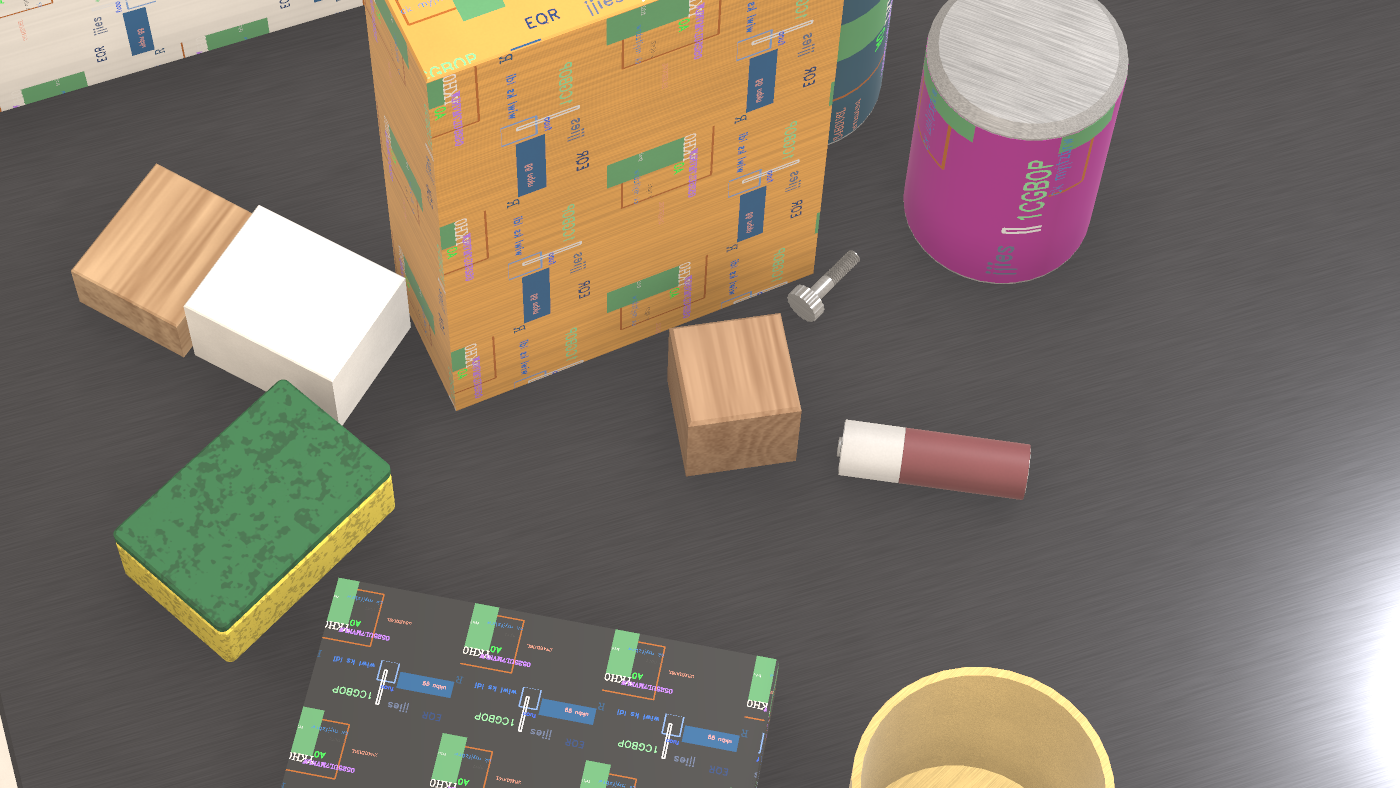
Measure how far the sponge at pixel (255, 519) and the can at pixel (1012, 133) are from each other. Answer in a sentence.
The distance of the sponge at pixel (255, 519) from the can at pixel (1012, 133) is about 30.6 cm.
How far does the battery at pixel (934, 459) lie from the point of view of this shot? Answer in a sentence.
Along the camera's viewing axis, the battery at pixel (934, 459) is 115.3 cm out.
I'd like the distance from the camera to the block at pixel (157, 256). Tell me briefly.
The block at pixel (157, 256) sits 118.1 cm from the camera.
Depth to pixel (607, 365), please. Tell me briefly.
The range from the camera to pixel (607, 365) is 119.1 cm.
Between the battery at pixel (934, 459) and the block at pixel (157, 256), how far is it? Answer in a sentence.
A straight line from the block at pixel (157, 256) to the battery at pixel (934, 459) would be 30.4 cm long.
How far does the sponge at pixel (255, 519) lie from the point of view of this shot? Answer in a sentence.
The distance from the camera to the sponge at pixel (255, 519) comes out to 111.9 cm.
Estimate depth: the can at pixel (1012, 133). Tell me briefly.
The depth of the can at pixel (1012, 133) is 111.9 cm.
